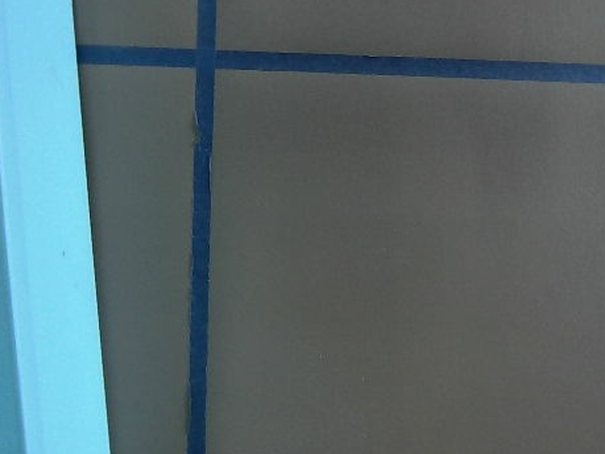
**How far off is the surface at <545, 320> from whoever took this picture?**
33.4 cm.

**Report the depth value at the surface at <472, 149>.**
33.3 cm.

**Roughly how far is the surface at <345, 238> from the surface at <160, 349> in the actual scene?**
12.0 cm.

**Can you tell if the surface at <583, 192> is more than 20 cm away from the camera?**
Yes.

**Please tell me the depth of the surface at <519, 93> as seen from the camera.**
33.1 cm.

